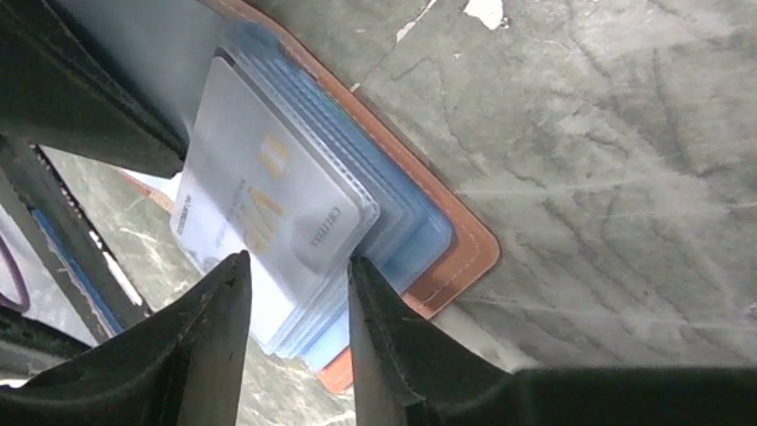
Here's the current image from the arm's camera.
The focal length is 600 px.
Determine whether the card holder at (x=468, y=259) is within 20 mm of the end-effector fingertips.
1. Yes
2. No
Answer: 2. No
